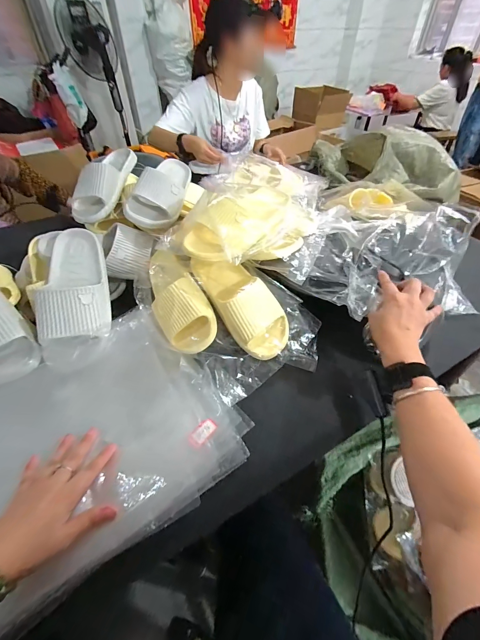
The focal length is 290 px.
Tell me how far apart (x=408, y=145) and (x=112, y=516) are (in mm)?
1419

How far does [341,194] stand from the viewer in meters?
0.83

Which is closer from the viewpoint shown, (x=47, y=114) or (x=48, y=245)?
(x=48, y=245)

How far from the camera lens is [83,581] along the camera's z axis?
1.098 ft

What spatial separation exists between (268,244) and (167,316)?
0.737 feet

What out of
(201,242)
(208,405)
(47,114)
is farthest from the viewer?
(47,114)

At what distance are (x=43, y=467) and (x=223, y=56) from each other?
4.414 ft

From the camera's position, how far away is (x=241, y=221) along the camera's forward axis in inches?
19.62

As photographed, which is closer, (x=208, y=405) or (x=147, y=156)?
(x=208, y=405)

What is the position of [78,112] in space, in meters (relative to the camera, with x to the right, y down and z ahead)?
(-1.215, -1.561, 2.117)

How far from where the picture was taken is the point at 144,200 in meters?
0.61

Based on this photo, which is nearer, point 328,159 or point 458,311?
point 458,311

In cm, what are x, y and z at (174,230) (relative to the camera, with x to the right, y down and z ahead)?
(-13.4, -18.5, 59.0)

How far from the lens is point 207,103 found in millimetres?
1094

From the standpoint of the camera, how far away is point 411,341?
1.389ft

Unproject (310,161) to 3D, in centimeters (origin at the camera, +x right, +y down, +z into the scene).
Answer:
(29.8, -67.4, 119.7)

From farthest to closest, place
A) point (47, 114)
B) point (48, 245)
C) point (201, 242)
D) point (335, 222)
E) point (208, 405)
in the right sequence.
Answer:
point (47, 114), point (335, 222), point (48, 245), point (201, 242), point (208, 405)

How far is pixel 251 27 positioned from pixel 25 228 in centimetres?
108.8

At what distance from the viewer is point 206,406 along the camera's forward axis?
0.46 meters

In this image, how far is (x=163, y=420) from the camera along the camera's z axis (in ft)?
1.52

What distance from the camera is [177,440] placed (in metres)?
0.43

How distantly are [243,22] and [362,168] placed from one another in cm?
65.7

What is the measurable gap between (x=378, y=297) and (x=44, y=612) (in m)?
0.56
